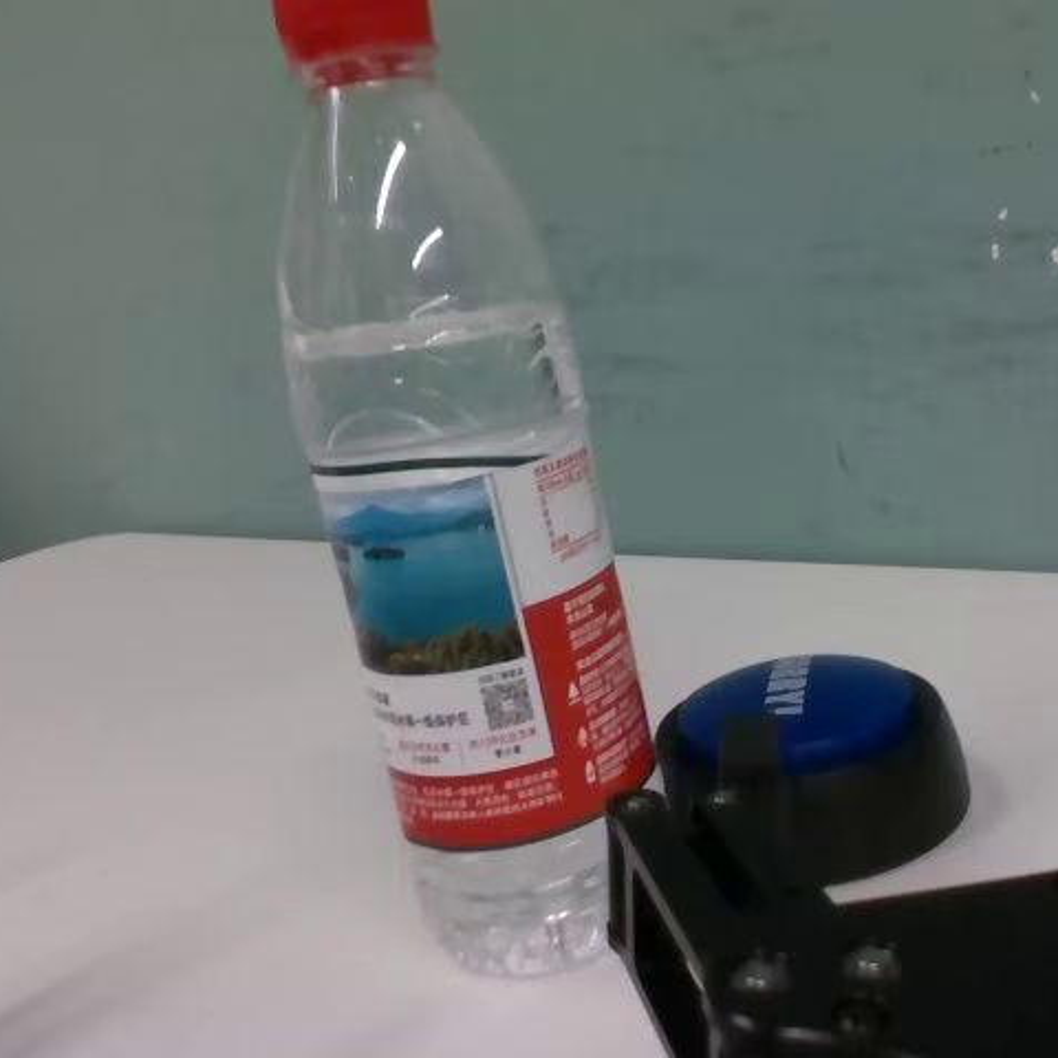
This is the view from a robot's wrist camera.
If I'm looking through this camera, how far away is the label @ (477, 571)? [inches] 11.1 inches.
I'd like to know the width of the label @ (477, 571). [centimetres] 5.8 centimetres.
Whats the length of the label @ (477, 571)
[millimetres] 85 millimetres.
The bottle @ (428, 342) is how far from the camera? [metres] 0.275 metres.
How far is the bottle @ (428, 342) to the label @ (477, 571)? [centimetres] 4.9 centimetres.
